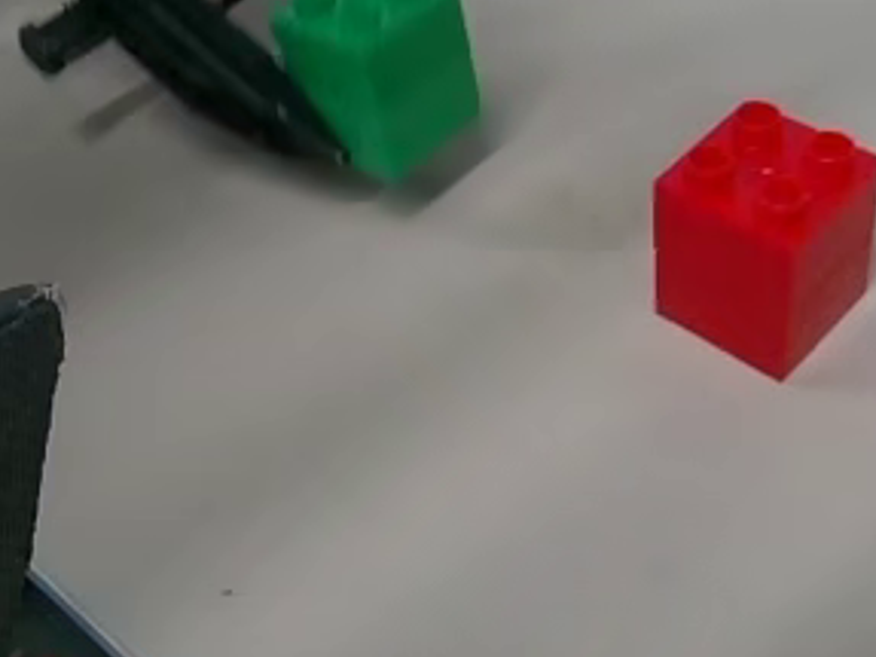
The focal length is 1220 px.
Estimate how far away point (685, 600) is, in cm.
19.6
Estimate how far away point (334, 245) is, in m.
0.271
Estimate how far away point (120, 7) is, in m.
0.292
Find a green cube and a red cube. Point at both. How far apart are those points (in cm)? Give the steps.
Green cube: at (373, 47), depth ≈ 24.8 cm
Red cube: at (761, 218), depth ≈ 21.3 cm
Gap in the image plane ≈ 7.6 cm
Depth gap = 24.8 - 21.3 = 3.5 cm
Straight-line distance = sqrt(gap in the image plane^2 + depth gap^2) = sqrt(7.6^2 + 3.5^2) = 8.4 cm
